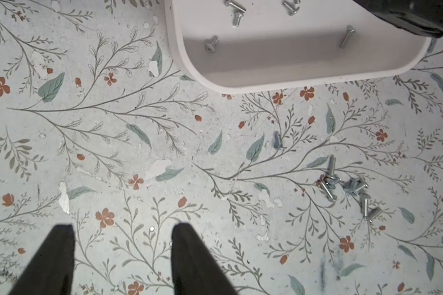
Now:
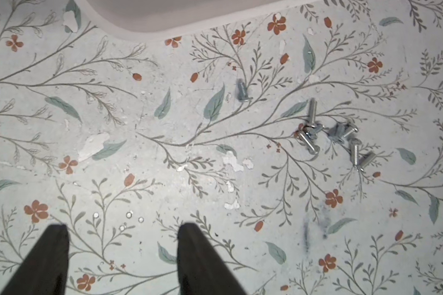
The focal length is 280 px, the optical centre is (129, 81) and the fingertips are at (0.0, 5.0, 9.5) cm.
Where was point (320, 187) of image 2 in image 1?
[336, 232]
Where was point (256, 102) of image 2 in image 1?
[287, 152]
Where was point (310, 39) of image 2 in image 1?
[332, 108]
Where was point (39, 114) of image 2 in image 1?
[120, 137]
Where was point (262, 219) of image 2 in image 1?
[286, 253]
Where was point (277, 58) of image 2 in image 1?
[306, 118]
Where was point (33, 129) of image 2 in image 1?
[113, 148]
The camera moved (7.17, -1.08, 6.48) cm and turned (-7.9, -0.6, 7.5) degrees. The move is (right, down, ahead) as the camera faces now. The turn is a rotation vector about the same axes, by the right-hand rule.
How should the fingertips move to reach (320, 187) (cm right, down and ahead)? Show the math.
In image 1: (336, 232)
Lens distortion: small, but non-square pixels can throw off triangulation
Depth by eye ≈ 26.9 cm
Right of the camera ≈ 18.5 cm
Down from the camera ≈ 9.6 cm
Offset = (right, down, depth) - fingertips = (18.5, 9.6, 26.9) - (0.0, 5.0, 9.5) = (18.5, 4.6, 17.4) cm
Would the fingertips close on that exact spot? no
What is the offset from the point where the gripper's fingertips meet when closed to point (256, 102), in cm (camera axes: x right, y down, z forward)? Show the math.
In image 1: (287, 152)
Lens distortion: small
Corrected for the turn = (287, 152) rotated by (7.9, 0.6, -7.5) degrees = (293, 92)
Shift in x = 293 - 256 = 37 px
Pixels from centre = 293 - 129 = 164 px
Depth = (focal length × move right - pixels from centre × move ahead) / shift = (280 × 7.17 - 164 × 6.48) / 37 = (2007.6 - 1062.72) / 37 = 944.88 / 37 = 25.5 cm
Right of the camera = (x - centre x) × depth / focal length = (256 - 129) × 25.5 / 280 = 11.6 cm
Down from the camera = (y - centre y) × depth / focal length = (102 - 81) × 25.5 / 280 = 1.9 cm
Offset = (right, down, depth) - fingertips = (11.6, 1.9, 25.5) - (0.0, 5.0, 9.5) = (11.6, -3.1, 16.0) cm
Would the fingertips close on that exact spot? no
